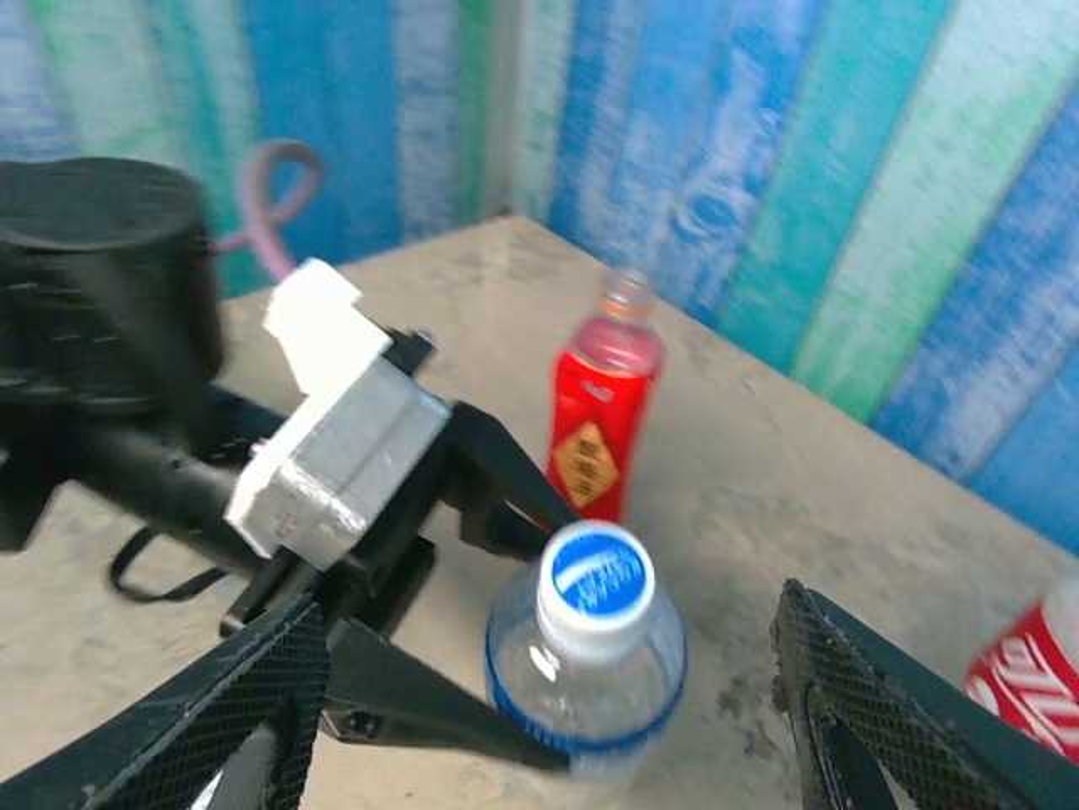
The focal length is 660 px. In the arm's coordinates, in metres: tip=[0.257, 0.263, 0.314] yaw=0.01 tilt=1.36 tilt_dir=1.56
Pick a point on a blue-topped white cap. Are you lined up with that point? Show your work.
Blue-topped white cap: at (597, 574)
Spot straight below the gripper: below the picture
Gap right in the picture ≈ 0.018 m
Gap up in the picture ≈ 0.049 m
Picture right, in the arm's axes = (cos(yaw), sin(yaw)) = (cos(0.01), sin(0.01)) = (1.000, 0.010)
Picture up, in the arm's axes = (-sin(yaw), cos(yaw)) = (-0.010, 1.000)
Move = gap right · picture right + gap up · picture up = 0.018 · (1.000, 0.010) + 0.049 · (-0.010, 1.000) = (0.018, 0.049) m
Target = tip + move = (0.257, 0.263) + (0.018, 0.049) = (0.275, 0.312) m
Length of the move = √(0.018² + 0.049²) = 0.052 m
Lined up (within 0.02 m)? 0.052 ≥ 0.02, so no
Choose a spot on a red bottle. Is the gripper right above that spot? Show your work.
Red bottle: at (609, 367)
Spot straight below the gripper: below the picture
Gap right in the picture ≈ 0.047 m
Gap up in the picture ≈ 0.241 m
Picture right, in the arm's axes = (cos(yaw), sin(yaw)) = (cos(0.01), sin(0.01)) = (1.000, 0.010)
Picture up, in the arm's axes = (-sin(yaw), cos(yaw)) = (-0.010, 1.000)
Move = gap right · picture right + gap up · picture up = 0.047 · (1.000, 0.010) + 0.241 · (-0.010, 1.000) = (0.045, 0.241) m
Target = tip + move = (0.257, 0.263) + (0.045, 0.241) = (0.302, 0.504) m
Length of the move = √(0.045² + 0.241²) = 0.245 m
Lined up (within 0.02 m)? 0.245 ≥ 0.02, so no
